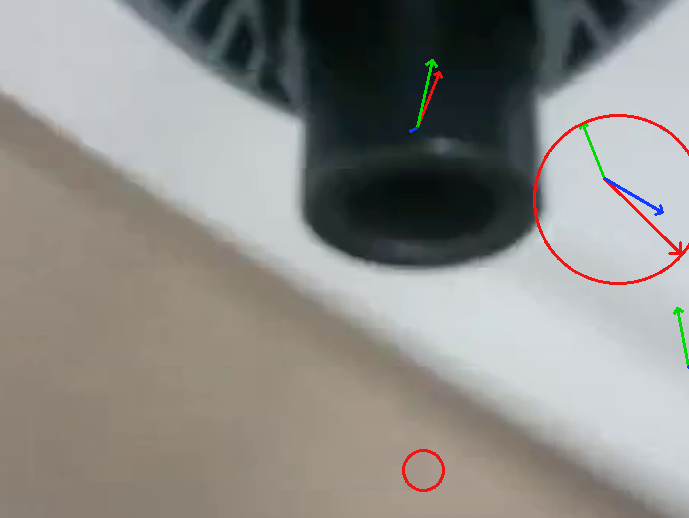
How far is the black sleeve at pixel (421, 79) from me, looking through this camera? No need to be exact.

7 centimetres

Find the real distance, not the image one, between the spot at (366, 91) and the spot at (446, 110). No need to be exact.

1 centimetre

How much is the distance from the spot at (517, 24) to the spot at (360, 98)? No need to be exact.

2 centimetres

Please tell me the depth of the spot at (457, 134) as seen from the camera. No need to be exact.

7 centimetres

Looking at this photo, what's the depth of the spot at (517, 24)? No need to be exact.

8 centimetres

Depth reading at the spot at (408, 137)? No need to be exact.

7 centimetres

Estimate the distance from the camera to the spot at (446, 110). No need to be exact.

7 centimetres

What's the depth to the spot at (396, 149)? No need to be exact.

7 centimetres

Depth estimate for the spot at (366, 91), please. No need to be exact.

8 centimetres

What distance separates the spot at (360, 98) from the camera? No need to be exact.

8 centimetres

